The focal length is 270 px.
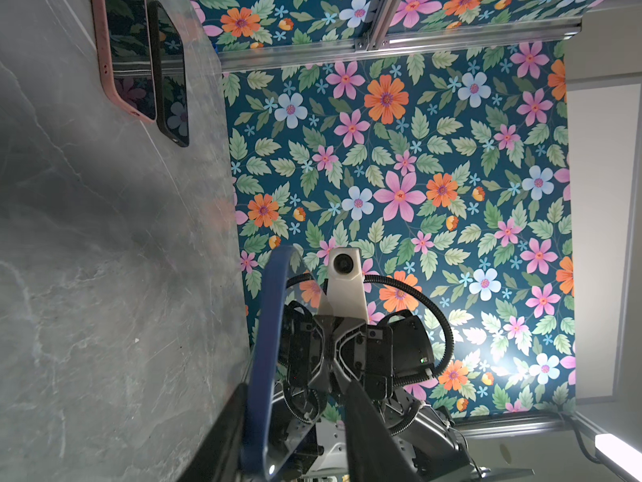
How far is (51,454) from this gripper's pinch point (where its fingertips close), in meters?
0.180

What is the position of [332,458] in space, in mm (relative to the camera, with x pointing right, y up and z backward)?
(2, -47, -61)

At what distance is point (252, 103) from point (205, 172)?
0.336 metres

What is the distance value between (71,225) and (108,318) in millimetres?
76

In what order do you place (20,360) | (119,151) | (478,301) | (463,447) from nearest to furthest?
(20,360)
(119,151)
(463,447)
(478,301)

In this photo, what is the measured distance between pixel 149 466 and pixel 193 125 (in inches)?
16.86

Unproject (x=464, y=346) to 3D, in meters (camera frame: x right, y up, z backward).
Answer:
(0.414, -0.287, -0.812)

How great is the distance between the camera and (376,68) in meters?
0.730

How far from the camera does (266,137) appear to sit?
72.2 centimetres

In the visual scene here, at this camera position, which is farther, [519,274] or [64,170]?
[519,274]

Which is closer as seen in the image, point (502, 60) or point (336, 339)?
point (336, 339)

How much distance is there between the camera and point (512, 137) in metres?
0.776

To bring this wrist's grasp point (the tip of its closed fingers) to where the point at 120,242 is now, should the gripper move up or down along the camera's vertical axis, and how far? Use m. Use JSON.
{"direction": "up", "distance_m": 0.051}

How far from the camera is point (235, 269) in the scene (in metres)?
0.622

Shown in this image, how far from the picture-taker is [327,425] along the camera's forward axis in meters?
0.071

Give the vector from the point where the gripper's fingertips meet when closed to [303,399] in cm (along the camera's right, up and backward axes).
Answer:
(-0.9, -8.2, -14.8)

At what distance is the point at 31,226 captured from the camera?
15.0 centimetres

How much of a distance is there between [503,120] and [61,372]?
976mm

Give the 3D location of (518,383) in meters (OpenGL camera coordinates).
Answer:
(0.579, -0.394, -0.835)

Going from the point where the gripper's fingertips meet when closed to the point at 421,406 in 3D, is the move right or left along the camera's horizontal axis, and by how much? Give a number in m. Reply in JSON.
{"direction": "right", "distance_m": 0.156}

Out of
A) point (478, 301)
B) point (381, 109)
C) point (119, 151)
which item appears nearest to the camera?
point (119, 151)

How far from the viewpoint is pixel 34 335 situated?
0.479 feet

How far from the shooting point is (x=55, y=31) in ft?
0.587

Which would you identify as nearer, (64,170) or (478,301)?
(64,170)

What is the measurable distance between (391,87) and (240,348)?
2.404 ft

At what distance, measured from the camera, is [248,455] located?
76mm

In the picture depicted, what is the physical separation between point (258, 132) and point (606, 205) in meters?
1.073
